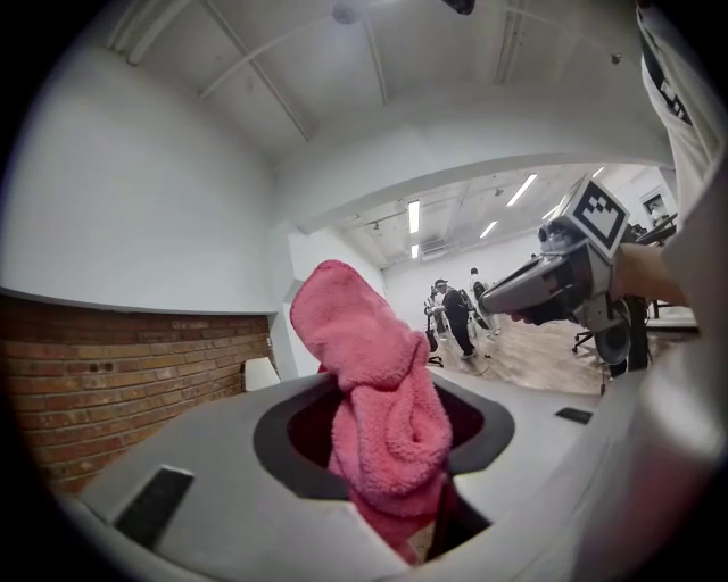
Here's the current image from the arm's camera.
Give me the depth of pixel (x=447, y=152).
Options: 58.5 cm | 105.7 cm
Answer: 105.7 cm
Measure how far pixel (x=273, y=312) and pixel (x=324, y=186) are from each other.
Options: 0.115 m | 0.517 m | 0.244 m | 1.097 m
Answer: 1.097 m
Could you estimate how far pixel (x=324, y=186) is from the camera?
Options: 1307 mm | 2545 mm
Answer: 1307 mm
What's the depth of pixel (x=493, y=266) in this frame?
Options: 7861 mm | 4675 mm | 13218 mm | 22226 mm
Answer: 4675 mm
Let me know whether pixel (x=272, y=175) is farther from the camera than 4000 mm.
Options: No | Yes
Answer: No
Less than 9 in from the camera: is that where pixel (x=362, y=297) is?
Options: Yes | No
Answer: Yes
